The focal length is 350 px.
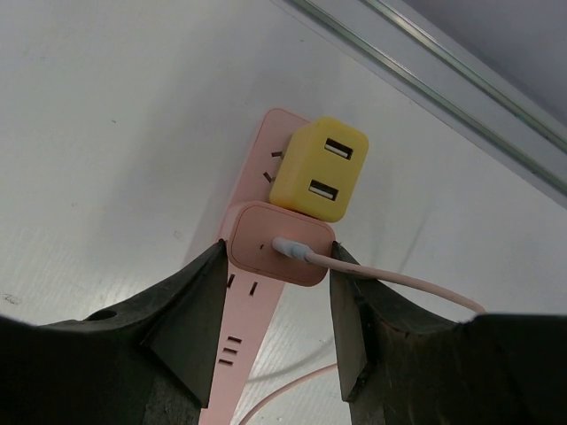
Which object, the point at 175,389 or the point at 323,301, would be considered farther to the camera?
the point at 323,301

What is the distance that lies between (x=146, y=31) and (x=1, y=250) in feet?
0.441

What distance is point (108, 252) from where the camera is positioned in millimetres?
186

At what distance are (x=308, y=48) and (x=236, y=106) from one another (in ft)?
0.185

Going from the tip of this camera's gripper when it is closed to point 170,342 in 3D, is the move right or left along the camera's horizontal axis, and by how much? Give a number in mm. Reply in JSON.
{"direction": "left", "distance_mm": 22}

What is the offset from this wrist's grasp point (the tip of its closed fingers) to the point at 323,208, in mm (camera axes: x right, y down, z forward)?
(19, -19, -8)

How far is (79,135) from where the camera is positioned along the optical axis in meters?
0.178

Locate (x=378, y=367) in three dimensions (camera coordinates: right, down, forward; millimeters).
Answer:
(16, 28, 62)

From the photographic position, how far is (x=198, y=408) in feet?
0.329

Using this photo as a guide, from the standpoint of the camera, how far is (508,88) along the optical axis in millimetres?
253

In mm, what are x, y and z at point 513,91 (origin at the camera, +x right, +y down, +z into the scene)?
(165, -88, 254)

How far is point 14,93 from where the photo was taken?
0.169 meters

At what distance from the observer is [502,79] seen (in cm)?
25.3

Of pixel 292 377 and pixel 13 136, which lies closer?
pixel 13 136

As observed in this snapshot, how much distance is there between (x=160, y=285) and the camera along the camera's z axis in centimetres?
9.9

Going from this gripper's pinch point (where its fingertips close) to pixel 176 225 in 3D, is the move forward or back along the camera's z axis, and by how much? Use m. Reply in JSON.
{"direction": "forward", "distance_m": 0.044}

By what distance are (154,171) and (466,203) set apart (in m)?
0.204

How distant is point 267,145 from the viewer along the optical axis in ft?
0.583

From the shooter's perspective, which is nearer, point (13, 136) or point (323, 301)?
point (13, 136)

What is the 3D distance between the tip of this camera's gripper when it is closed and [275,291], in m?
0.042

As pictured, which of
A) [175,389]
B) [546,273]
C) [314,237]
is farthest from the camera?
[546,273]

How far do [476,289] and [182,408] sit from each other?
22.8cm

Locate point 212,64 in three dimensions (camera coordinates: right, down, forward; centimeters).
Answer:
(-4.3, -8.1, 19.2)

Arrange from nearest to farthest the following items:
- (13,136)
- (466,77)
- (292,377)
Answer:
(13,136) < (292,377) < (466,77)

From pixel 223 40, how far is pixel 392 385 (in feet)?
0.624

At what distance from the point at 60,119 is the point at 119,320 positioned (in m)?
0.150

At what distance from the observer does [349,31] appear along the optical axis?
21.4 cm
